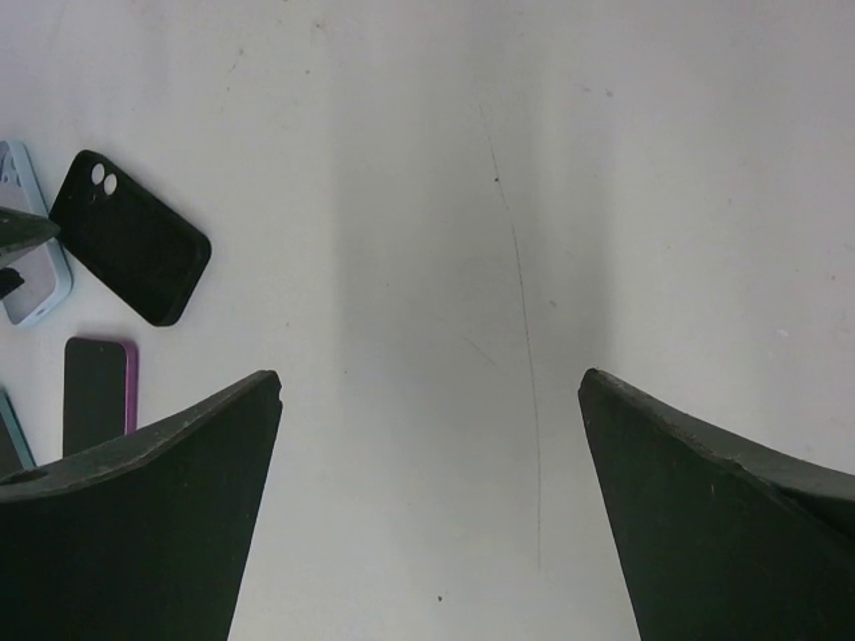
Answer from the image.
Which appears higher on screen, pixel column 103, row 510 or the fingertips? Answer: The fingertips
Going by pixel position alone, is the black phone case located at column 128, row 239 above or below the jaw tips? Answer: Above
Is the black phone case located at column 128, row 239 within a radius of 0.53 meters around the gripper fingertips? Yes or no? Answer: Yes
